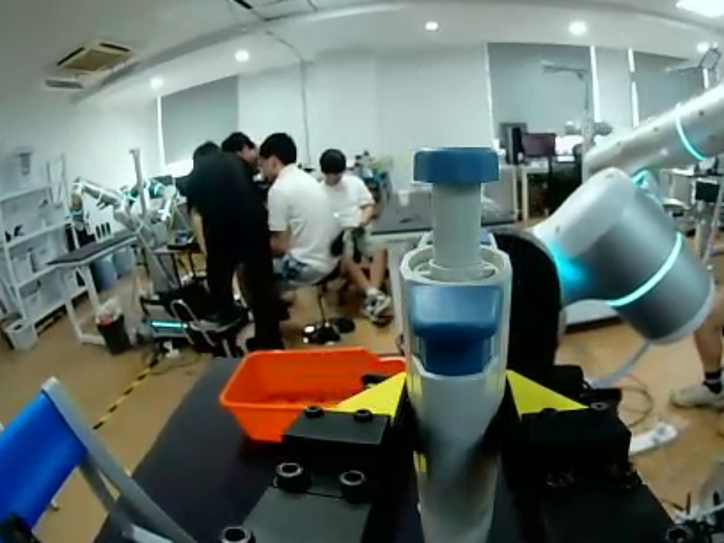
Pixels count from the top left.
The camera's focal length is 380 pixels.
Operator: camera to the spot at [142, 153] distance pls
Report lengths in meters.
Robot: I'd estimate 5.362 meters.
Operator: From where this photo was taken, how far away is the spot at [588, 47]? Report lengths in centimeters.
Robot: 417.5 centimeters, roughly.
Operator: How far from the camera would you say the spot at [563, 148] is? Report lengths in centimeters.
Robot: The depth is 478.4 centimeters.
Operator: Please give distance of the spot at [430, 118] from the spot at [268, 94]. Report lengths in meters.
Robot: The distance is about 2.461 meters.
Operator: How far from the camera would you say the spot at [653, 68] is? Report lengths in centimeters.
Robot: 402.0 centimeters or so.
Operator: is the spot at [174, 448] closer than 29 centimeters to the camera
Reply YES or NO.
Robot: NO
